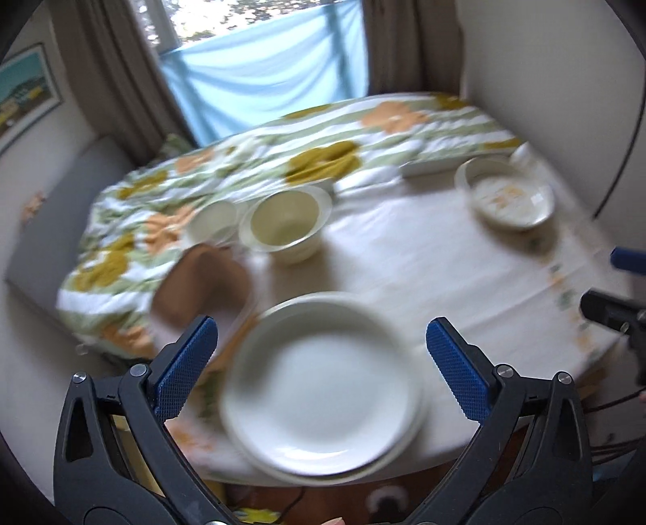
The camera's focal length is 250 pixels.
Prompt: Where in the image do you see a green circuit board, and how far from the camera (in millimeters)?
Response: This photo doesn't show any green circuit board.

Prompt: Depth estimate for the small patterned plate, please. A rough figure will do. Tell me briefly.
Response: 340 millimetres or so.

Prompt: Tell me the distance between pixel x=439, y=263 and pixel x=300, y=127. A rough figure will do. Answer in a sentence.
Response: That's roughly 1003 millimetres.

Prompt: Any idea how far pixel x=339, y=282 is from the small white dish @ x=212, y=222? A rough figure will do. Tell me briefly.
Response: ~261 millimetres

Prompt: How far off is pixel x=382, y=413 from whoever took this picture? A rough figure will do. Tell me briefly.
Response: Close to 199 millimetres.

